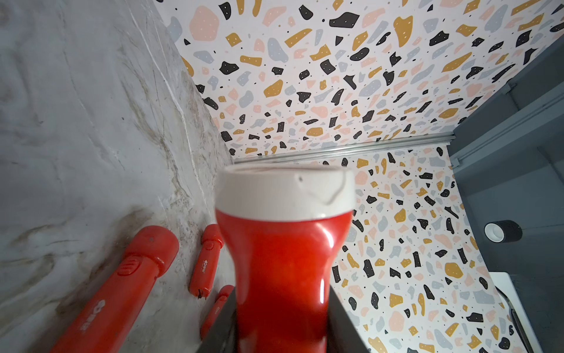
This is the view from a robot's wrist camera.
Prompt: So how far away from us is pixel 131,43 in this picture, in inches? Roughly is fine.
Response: 10

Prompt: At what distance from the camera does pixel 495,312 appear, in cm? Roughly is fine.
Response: 69

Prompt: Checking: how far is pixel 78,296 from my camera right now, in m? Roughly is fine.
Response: 0.15

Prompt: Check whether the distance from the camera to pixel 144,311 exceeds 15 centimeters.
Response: Yep

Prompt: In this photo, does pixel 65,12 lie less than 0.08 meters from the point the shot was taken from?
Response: Nope

